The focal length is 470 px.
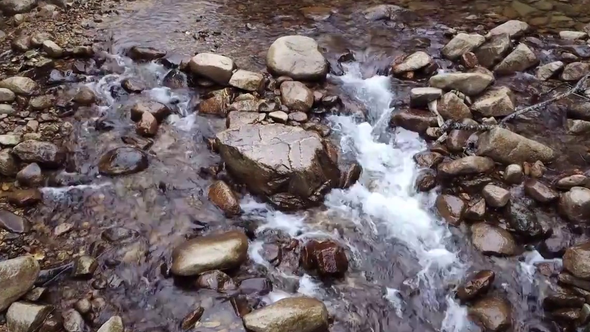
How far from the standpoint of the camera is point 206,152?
5.59 m

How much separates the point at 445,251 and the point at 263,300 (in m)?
1.87

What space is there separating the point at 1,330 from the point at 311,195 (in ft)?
9.71

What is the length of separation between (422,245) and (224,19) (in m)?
5.28

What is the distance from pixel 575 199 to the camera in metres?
4.67

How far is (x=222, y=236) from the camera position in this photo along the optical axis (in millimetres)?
4474

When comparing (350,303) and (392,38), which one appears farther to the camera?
(392,38)

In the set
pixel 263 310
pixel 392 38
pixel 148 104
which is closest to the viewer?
pixel 263 310

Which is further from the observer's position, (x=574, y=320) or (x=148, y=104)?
(x=148, y=104)

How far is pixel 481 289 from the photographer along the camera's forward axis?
4164 mm

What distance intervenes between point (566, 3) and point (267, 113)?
6.23 meters

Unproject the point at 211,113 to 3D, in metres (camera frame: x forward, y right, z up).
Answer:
(6.08, -1.08, 0.68)

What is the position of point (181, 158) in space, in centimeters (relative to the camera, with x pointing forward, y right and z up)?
(550, -133, 9)

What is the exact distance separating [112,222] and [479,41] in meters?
5.62

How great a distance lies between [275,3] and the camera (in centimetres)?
855

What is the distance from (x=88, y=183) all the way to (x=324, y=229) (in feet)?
8.52

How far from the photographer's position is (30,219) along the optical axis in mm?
4630

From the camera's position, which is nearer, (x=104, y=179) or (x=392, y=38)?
(x=104, y=179)

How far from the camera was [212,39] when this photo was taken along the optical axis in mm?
7464

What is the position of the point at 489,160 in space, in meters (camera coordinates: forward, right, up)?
(5.25, 2.18, 0.06)

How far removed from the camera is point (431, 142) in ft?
18.7

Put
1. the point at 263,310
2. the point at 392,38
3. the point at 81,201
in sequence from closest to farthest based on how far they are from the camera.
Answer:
1. the point at 263,310
2. the point at 81,201
3. the point at 392,38

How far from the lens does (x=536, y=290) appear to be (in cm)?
425
